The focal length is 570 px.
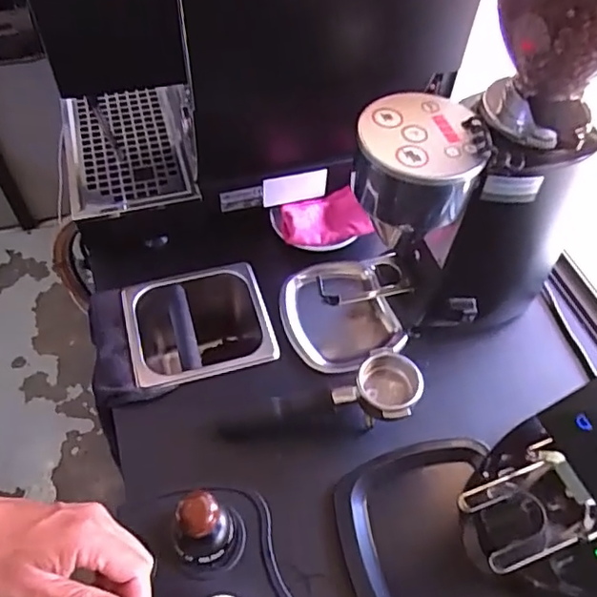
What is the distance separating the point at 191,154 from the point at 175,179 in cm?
5.4

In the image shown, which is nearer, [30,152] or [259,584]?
[259,584]

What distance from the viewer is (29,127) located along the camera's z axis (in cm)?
166.9

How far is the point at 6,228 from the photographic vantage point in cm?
198.2

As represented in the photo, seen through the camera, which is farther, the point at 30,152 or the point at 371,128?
the point at 30,152

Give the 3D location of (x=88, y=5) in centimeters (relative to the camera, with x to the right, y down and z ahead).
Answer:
(-18.4, -25.6, 49.7)

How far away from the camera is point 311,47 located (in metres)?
0.634

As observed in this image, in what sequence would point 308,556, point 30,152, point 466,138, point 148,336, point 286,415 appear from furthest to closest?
point 30,152 > point 148,336 > point 286,415 > point 308,556 > point 466,138

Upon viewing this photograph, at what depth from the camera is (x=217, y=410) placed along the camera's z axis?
0.662 m

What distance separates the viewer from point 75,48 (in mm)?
544

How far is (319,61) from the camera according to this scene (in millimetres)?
654

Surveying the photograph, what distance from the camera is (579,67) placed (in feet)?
1.468

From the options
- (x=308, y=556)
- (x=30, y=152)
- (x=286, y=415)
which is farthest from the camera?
(x=30, y=152)

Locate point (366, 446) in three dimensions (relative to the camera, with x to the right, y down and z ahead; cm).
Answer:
(7.8, 16.9, 64.9)

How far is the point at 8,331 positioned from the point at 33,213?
45.1cm

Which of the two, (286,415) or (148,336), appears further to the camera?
(148,336)

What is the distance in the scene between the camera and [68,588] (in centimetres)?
36.0

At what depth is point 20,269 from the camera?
6.300 feet

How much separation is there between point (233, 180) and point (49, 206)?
1447 mm

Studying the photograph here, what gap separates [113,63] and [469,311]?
473 mm

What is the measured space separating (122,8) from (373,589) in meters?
0.594

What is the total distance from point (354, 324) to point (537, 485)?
0.370m

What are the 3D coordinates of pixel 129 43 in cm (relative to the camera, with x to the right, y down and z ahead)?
(-16.0, -24.2, 54.0)
